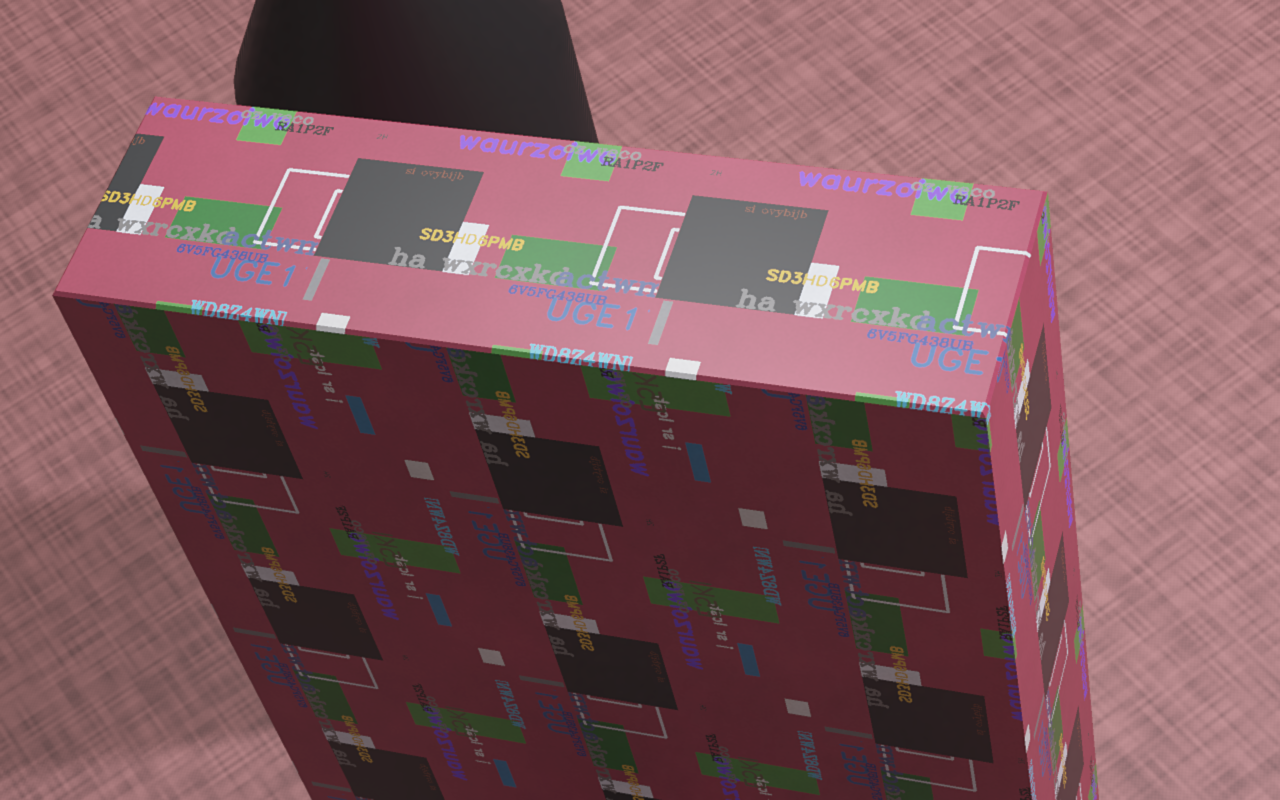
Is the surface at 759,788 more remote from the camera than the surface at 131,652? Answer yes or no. no
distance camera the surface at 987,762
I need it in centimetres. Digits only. 64.5
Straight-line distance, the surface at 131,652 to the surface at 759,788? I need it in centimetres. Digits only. 30.8
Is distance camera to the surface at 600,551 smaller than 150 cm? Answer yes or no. yes
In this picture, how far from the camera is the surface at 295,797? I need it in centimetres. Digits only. 88.2
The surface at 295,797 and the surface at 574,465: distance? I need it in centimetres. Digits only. 32.1
